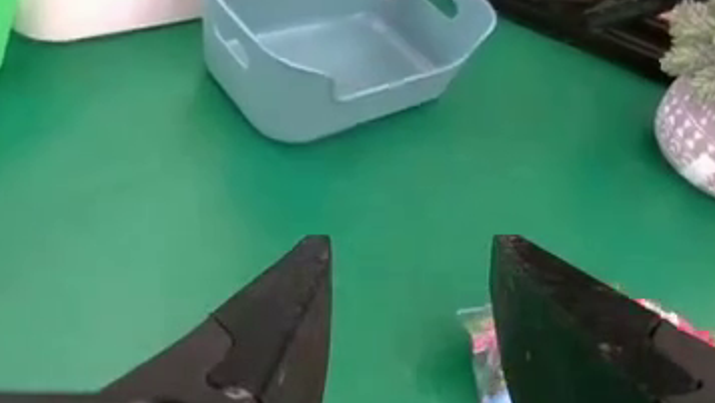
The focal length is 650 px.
the bin located at 335,47 / the spot at pixel 457,299 distance (cm): 17.5
measured depth of the bin located at 335,47 (cm): 39.1
the spot at pixel 457,299 observed depth (cm): 30.1
the spot at pixel 257,345 to the spot at pixel 129,355 straight line (cm): 19.1
